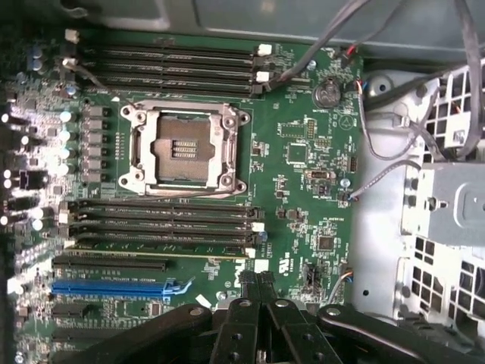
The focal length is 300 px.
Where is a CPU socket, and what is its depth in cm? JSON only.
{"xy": [183, 142], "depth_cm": 24.0}
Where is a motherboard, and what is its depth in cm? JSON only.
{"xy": [162, 174], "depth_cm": 24.0}
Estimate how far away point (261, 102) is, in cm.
24.3
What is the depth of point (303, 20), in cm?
21.0
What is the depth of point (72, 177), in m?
0.240
